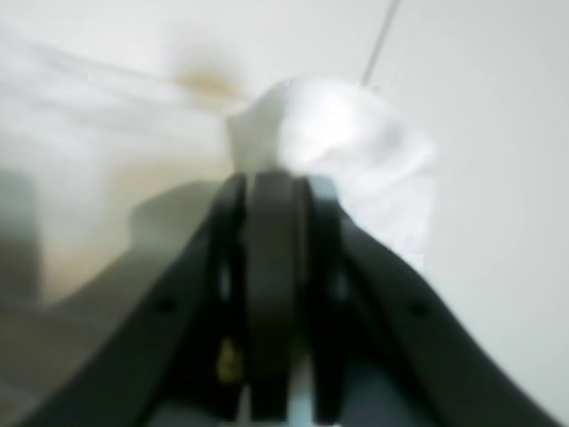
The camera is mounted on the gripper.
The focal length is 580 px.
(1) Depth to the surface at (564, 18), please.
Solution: 21.3 centimetres
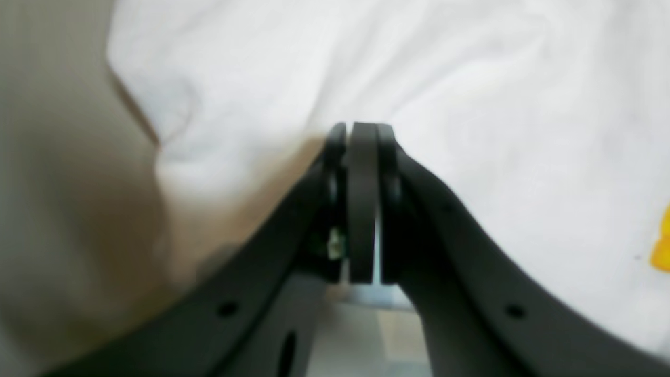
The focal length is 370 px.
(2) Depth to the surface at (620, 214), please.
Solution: 14.7 centimetres
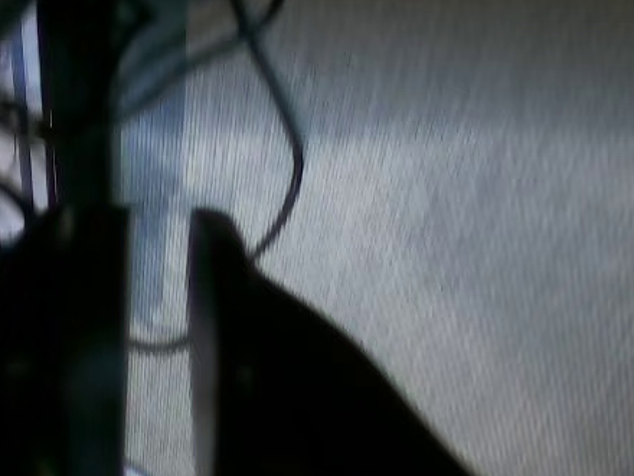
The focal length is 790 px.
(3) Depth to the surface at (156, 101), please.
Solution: 60.7 centimetres
